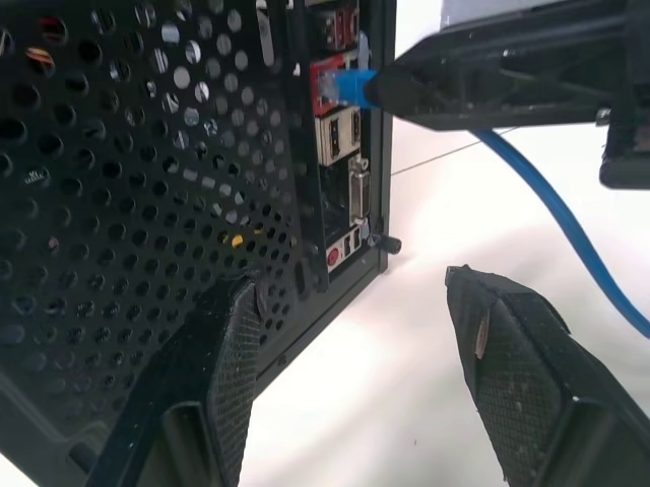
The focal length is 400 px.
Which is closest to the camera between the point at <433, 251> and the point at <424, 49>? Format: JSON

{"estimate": "point at <424, 49>"}

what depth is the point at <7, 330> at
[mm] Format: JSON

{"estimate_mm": 91}

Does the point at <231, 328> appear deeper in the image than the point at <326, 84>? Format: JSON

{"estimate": false}

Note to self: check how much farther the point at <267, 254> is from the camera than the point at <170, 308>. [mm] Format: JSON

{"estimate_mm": 31}

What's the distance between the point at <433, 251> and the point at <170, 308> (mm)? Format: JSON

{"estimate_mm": 180}

